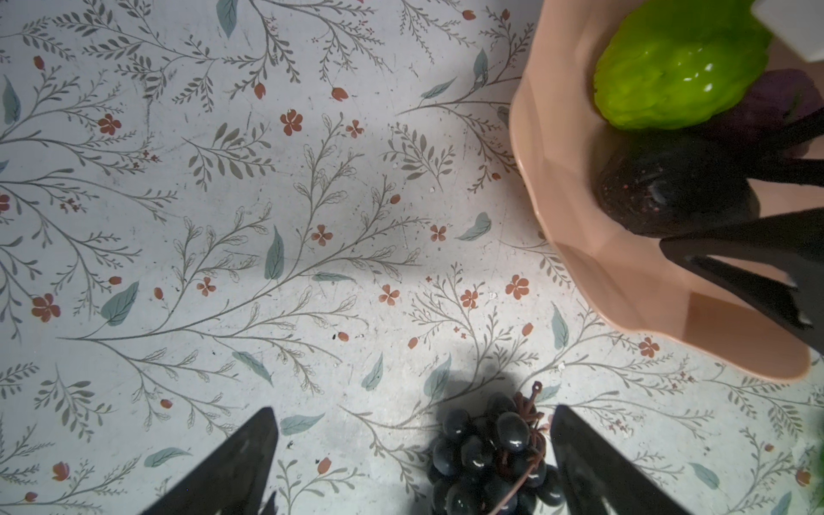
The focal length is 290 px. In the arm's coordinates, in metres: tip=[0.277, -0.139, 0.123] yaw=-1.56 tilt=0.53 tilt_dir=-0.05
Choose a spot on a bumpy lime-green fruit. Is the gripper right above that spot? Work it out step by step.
Bumpy lime-green fruit: at (682, 61)
Going straight down, the gripper lands at: (404, 344)
Gap right in the image ≈ 0.139 m
Gap up in the image ≈ 0.146 m
Image right, in the arm's axes = (cos(yaw), sin(yaw)) = (cos(-1.56), sin(-1.56)) = (0.011, -1.000)
Image up, in the arm's axes = (-sin(yaw), cos(yaw)) = (1.000, 0.011)
Move = gap right × image right + gap up × image up = 0.139 × (0.011, -1.000) + 0.146 × (1.000, 0.011) = (0.148, -0.137) m
Target = tip + move = (0.277, -0.139) + (0.148, -0.137) = (0.425, -0.276) m
Distance to move = √(0.148² + (-0.137)²) = 0.202 m
Lined up (within 0.02 m)? 0.202 ≥ 0.02, so no
